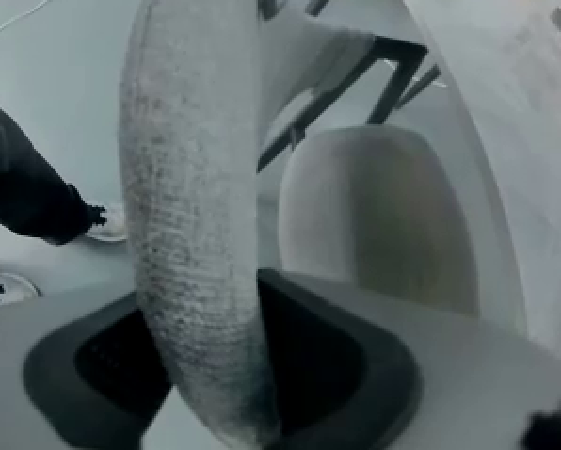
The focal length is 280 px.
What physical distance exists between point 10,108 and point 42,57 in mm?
257

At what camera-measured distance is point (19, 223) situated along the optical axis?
0.50 metres

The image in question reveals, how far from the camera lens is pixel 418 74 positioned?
136.5 centimetres

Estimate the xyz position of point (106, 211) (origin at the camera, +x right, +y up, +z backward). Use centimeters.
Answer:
(-52.4, 1.3, -77.2)

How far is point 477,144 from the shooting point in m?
0.18

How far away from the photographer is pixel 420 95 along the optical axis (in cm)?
129.9

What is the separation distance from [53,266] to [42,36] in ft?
3.05

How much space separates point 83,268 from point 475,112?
967 mm

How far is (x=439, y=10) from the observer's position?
228 millimetres

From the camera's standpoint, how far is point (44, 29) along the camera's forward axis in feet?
2.36

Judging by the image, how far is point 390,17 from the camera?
1.45m

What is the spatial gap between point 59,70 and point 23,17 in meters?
0.44

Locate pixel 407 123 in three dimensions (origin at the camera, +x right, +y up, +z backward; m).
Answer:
(0.598, 0.430, -1.209)

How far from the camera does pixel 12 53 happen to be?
2.156ft
